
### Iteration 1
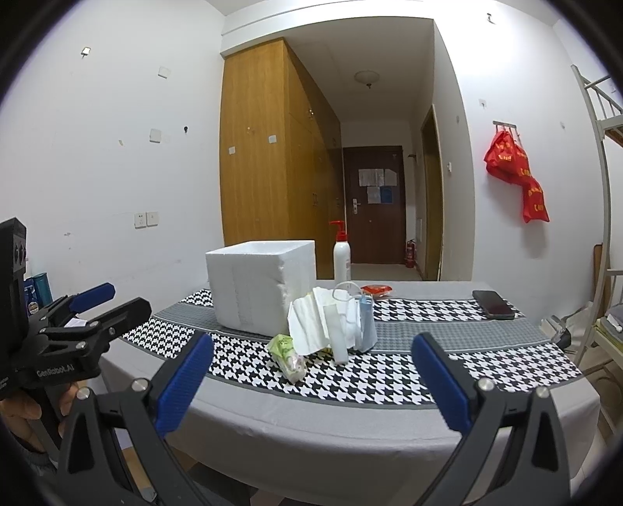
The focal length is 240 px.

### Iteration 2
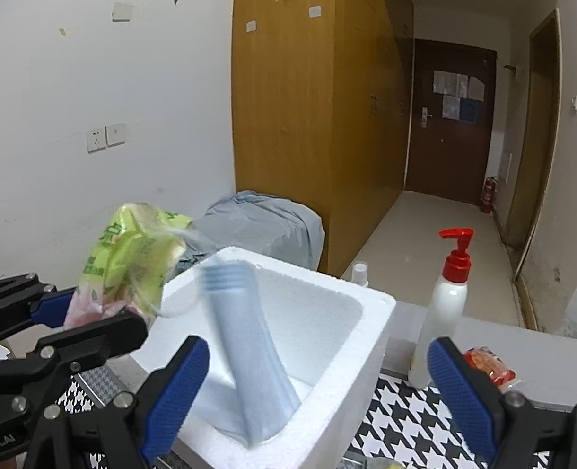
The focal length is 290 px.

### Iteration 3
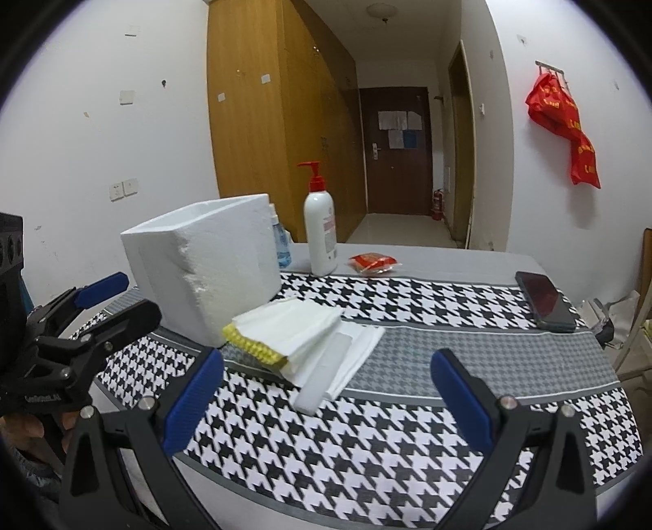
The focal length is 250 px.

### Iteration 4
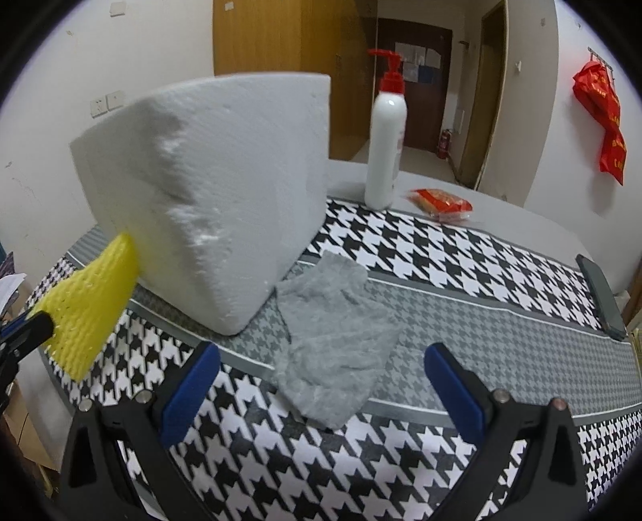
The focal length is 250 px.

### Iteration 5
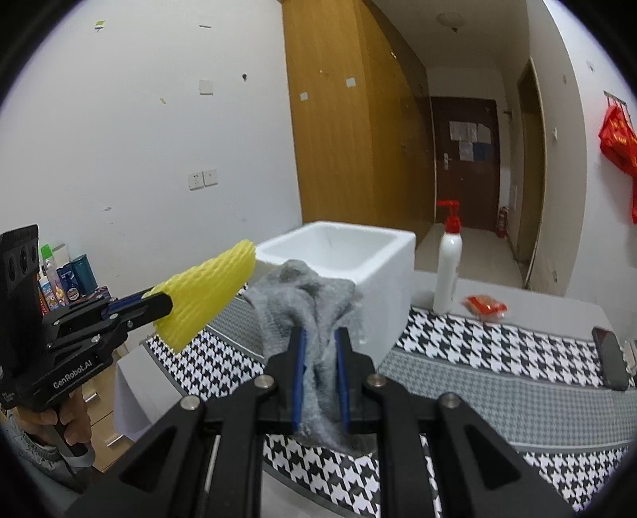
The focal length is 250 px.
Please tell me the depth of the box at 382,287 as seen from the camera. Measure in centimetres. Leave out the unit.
25.7
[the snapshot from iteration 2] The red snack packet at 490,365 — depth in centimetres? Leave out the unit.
27.4
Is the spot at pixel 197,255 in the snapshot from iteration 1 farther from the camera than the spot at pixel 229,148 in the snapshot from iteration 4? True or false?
true
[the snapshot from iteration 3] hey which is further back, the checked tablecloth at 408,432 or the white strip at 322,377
white strip
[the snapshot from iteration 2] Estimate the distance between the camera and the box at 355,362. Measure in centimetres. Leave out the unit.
15.7
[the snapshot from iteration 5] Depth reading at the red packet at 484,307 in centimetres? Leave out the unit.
36.4
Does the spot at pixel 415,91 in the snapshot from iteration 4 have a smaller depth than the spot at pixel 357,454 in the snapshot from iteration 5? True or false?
false
